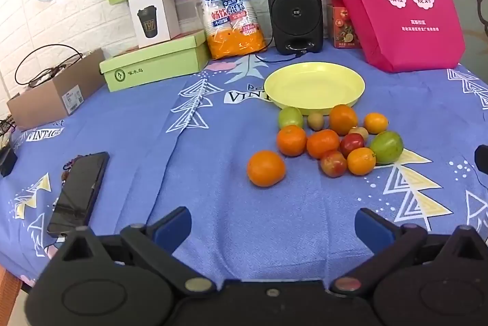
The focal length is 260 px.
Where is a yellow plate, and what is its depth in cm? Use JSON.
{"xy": [307, 86], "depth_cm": 47.1}
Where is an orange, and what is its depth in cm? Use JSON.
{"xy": [265, 165], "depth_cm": 28.2}
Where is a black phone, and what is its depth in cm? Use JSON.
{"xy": [75, 204], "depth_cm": 27.8}
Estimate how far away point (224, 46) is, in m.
0.607
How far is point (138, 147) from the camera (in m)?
0.376
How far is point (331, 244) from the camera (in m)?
0.224
